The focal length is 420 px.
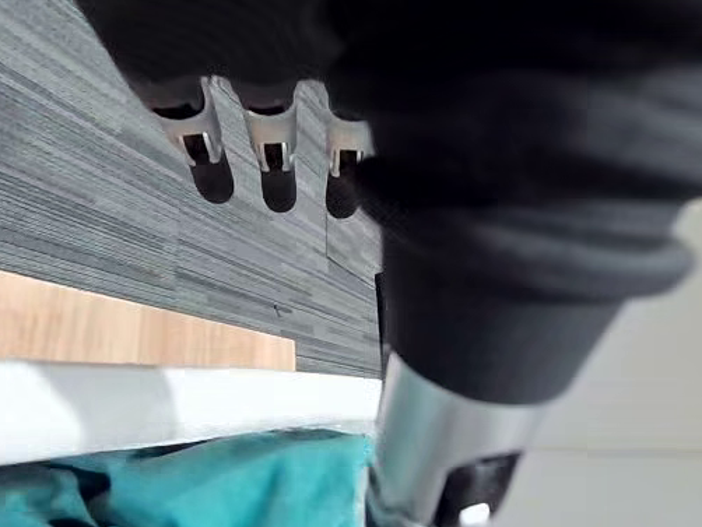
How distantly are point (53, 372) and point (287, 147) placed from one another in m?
0.102

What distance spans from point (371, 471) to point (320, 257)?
1.234m

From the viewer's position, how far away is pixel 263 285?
1.027 metres

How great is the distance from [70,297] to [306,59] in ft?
0.577

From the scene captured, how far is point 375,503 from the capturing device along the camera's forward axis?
0.084 meters

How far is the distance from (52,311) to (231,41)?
0.161 metres

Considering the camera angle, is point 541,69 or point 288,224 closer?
point 541,69

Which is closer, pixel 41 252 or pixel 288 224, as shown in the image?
pixel 41 252

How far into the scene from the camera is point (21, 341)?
0.161m

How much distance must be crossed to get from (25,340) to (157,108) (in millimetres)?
116

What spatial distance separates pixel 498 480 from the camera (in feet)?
0.243

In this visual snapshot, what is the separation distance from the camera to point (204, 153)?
0.478 ft

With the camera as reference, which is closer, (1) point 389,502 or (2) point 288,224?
(1) point 389,502

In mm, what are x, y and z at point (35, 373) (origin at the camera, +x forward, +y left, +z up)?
(94, 74, -26)

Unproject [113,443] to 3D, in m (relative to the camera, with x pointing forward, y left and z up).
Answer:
(0.110, 0.065, -0.049)

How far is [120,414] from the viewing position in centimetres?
11.0

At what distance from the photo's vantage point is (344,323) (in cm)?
140.0

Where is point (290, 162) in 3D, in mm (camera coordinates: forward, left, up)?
(159, 23, 38)

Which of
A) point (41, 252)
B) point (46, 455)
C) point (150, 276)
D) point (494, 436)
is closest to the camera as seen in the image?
point (494, 436)

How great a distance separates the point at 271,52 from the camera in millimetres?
75

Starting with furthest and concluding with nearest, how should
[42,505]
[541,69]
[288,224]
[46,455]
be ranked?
[288,224] → [42,505] → [46,455] → [541,69]

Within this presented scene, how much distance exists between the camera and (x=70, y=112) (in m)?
0.647
